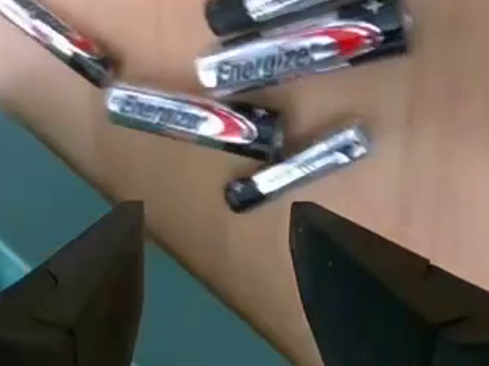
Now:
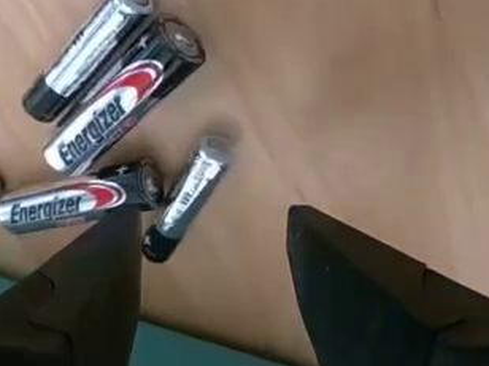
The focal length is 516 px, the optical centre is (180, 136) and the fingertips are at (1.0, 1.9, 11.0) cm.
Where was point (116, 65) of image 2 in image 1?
[328, 15]
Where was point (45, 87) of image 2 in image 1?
[239, 3]
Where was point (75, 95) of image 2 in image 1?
[264, 24]
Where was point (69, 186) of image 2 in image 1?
[199, 103]
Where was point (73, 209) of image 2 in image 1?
[193, 127]
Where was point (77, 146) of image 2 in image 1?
[241, 71]
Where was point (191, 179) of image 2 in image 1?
[317, 150]
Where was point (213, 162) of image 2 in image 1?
[356, 145]
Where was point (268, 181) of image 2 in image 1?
[381, 188]
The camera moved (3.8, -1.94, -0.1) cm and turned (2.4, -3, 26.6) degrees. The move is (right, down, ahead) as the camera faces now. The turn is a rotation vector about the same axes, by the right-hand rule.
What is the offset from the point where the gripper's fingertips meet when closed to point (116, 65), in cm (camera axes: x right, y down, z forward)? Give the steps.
In image 1: (328, 15)
Lens distortion: small
Corrected for the turn = (328, 15) rotated by (-2.4, 3, -26.6) degrees = (289, -24)
Shift in x = 289 - 116 = 173 px
Pixels from centre = 289 - 180 = 109 px
Depth = (focal length * move right - pixels from centre * move ahead) / shift = (516 * 3.8 - 109 * (-0.1)) / 173 = (1960.8 - (-10.9)) / 173 = 1971.7 / 173 = 11.4 cm
Right of the camera = (x - centre x) * depth / focal length = (116 - 180) * 11.4 / 516 = -1.4 cm
Down from the camera = (y - centre y) * depth / focal length = (65 - 136) * 11.4 / 516 = -1.6 cm
Offset = (right, down, depth) - fingertips = (-1.4, -1.6, 11.4) - (1.0, 1.9, 11.0) = (-2.4, -3.5, 0.4) cm
If I closed now, would that point be between the fingertips? no
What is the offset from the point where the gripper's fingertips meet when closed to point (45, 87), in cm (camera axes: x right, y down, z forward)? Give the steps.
In image 1: (239, 3)
Lens distortion: small
Corrected for the turn = (239, 3) rotated by (-2.4, 3, -26.6) degrees = (204, 6)
Shift in x = 204 - 45 = 159 px
Pixels from centre = 204 - 180 = 24 px
Depth = (focal length * move right - pixels from centre * move ahead) / shift = (516 * 3.8 - 24 * (-0.1)) / 159 = (1960.8 - (-2.4)) / 159 = 1963.2 / 159 = 12.3 cm
Right of the camera = (x - centre x) * depth / focal length = (45 - 180) * 12.3 / 516 = -3.2 cm
Down from the camera = (y - centre y) * depth / focal length = (87 - 136) * 12.3 / 516 = -1.2 cm
Offset = (right, down, depth) - fingertips = (-3.2, -1.2, 12.3) - (1.0, 1.9, 11.0) = (-4.2, -3.1, 1.3) cm
If I closed now, would that point be between the fingertips? no
